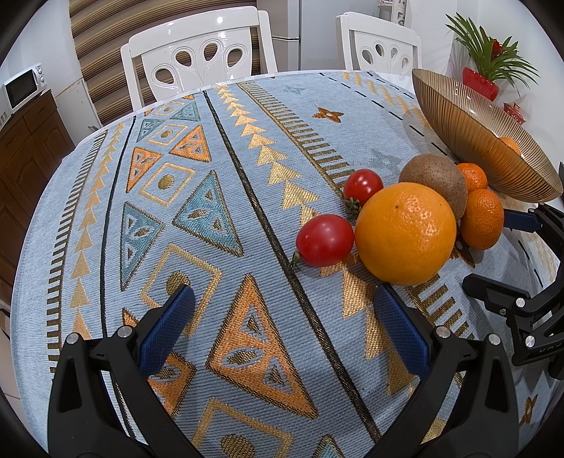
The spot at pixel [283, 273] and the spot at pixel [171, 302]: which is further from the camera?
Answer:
spot at pixel [283, 273]
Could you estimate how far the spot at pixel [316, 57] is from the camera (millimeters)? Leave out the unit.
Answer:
827
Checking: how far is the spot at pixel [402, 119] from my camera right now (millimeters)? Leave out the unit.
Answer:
244
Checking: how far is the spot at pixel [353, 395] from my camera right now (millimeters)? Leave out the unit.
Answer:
81
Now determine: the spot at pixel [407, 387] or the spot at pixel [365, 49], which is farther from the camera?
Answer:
spot at pixel [365, 49]
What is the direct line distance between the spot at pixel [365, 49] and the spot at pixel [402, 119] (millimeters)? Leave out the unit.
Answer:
426
